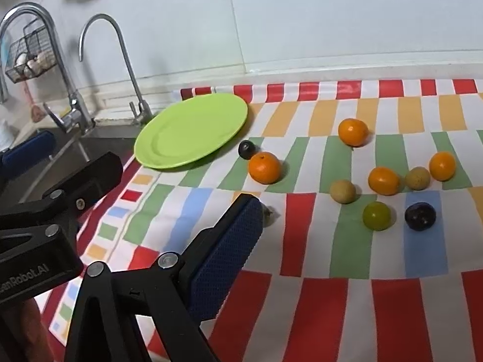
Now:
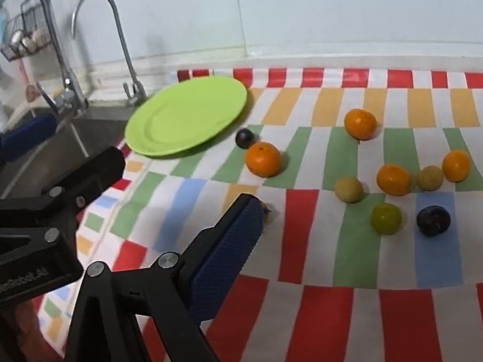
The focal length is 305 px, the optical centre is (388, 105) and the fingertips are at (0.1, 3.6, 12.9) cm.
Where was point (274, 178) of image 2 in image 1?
[275, 184]
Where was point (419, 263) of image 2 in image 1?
[408, 255]
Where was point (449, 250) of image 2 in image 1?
[435, 243]
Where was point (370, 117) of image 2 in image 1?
[362, 125]
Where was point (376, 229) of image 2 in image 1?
[368, 225]
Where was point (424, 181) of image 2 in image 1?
[412, 181]
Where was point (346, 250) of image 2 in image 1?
[341, 246]
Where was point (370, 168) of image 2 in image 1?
[363, 171]
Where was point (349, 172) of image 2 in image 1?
[343, 176]
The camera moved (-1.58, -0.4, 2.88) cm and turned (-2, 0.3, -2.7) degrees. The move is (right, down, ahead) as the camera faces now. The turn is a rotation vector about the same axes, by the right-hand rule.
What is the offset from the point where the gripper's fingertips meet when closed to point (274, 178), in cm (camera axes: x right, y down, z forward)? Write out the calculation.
In image 1: (275, 184)
Lens distortion: too large to triangulate
Depth by eye ≈ 32.1 cm
Right of the camera ≈ -12.9 cm
Down from the camera ≈ 8.2 cm
From the fingertips = (right, down, depth) − fingertips = (-12.9, 8.2, 32.1) − (0.1, 3.6, 12.9) = (-13.0, 4.6, 19.2) cm
If I closed now, would that point be between the fingertips? no
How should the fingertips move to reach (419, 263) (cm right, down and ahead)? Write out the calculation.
In image 1: (408, 255)
Lens distortion: too large to triangulate
Depth by eye ≈ 23.7 cm
Right of the camera ≈ 2.7 cm
Down from the camera ≈ 13.6 cm
From the fingertips = (right, down, depth) − fingertips = (2.7, 13.6, 23.7) − (0.1, 3.6, 12.9) = (2.6, 10.0, 10.8) cm
If I closed now, would that point be between the fingertips? no
